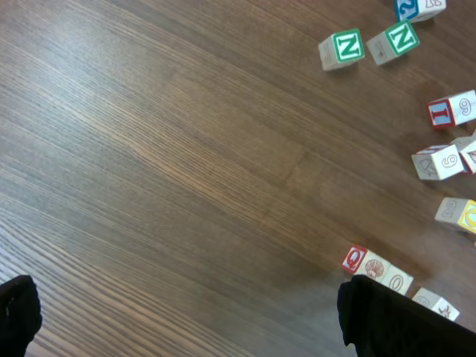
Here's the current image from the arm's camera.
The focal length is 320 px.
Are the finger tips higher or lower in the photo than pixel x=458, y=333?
higher
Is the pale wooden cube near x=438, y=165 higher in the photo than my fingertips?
yes
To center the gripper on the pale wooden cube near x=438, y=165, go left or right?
right
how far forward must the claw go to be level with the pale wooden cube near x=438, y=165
236mm
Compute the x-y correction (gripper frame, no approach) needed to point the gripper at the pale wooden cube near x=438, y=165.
257mm right and 62mm down
